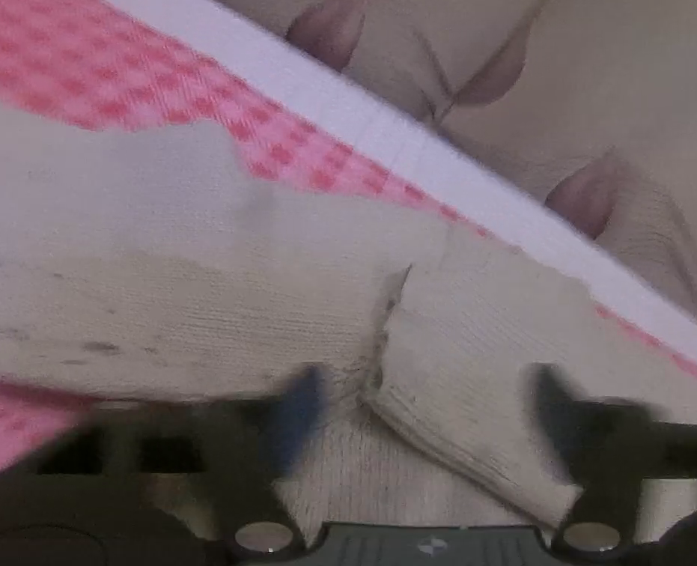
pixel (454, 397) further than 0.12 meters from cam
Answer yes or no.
Yes.
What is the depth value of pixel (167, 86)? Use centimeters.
Somewhere near 27.6 centimeters.
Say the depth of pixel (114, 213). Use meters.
Pixel (114, 213) sits about 0.184 meters away.
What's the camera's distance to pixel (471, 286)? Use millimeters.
It's 256 millimeters away.
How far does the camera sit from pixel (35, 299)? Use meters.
0.146 meters, roughly.
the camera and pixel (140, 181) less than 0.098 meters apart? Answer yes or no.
No.
